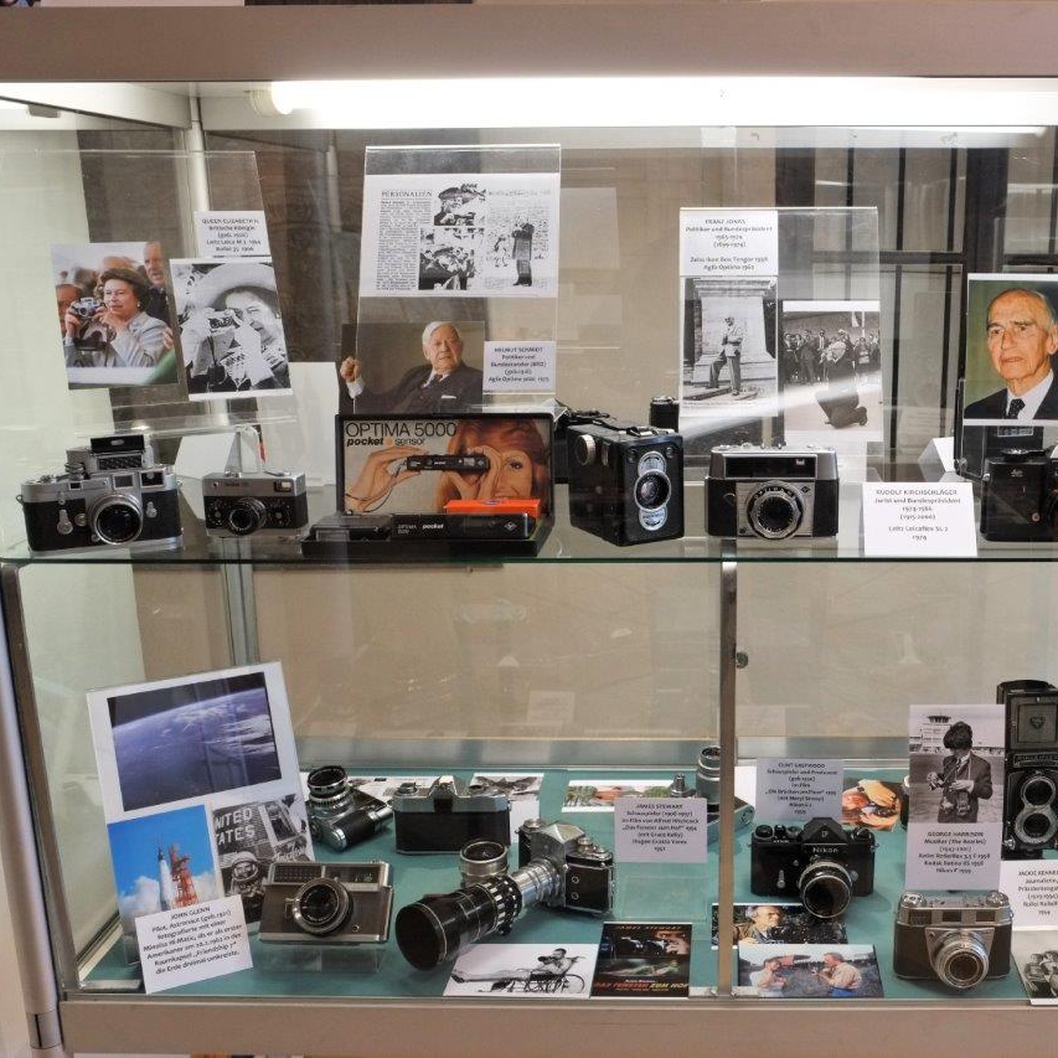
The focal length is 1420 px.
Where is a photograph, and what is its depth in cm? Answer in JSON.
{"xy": [525, 971], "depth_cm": 122.6}
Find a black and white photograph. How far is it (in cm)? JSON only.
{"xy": [231, 329], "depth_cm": 126.1}
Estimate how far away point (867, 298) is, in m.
1.30
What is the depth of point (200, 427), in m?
1.29
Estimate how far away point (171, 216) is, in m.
1.25
